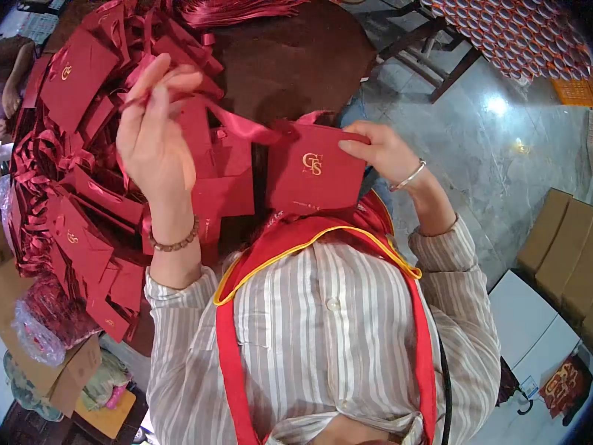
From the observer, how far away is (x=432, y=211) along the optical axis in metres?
0.256

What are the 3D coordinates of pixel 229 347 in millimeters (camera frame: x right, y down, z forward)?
(-54, 102, 161)

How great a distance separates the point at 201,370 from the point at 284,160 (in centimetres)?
27.8

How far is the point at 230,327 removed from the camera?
0.173 metres

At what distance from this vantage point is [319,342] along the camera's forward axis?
6.10 inches

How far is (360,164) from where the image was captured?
0.932 ft

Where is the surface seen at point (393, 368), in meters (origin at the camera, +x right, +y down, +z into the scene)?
(0.078, 0.115, 0.141)

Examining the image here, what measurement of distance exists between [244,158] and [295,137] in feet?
0.266

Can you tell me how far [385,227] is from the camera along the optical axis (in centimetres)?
41.8

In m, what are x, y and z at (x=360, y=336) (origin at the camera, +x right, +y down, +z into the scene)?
(0.051, 0.088, 0.157)

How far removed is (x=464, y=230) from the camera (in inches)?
9.96

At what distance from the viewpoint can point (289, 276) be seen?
0.186 m

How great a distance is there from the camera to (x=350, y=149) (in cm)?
26.7

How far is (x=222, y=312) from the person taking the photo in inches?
7.43
